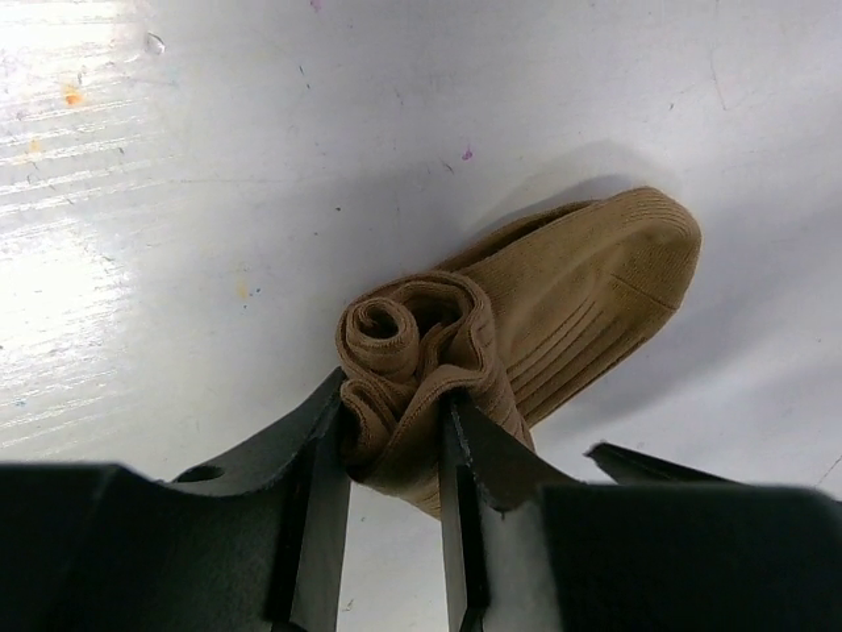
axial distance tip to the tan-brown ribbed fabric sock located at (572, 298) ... 3 cm
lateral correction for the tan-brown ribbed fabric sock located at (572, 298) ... right
